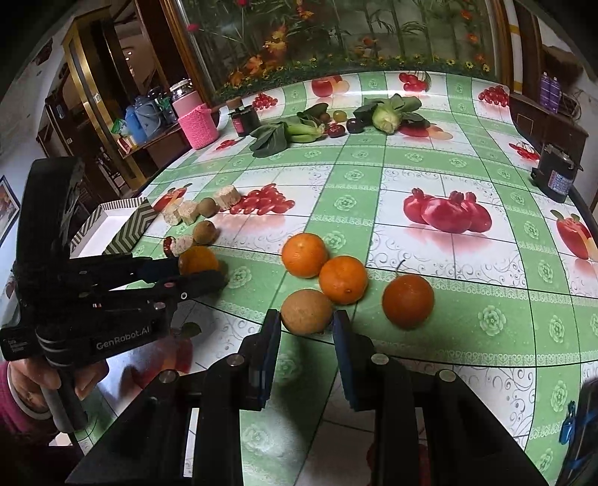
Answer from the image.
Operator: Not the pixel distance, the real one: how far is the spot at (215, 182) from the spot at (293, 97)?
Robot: approx. 34.3 centimeters
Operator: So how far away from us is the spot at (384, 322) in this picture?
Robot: approx. 13.4 centimeters
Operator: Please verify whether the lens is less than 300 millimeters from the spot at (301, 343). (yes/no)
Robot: yes
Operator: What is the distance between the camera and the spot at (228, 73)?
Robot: approx. 104.9 centimeters
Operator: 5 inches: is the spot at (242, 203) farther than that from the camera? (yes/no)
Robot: yes
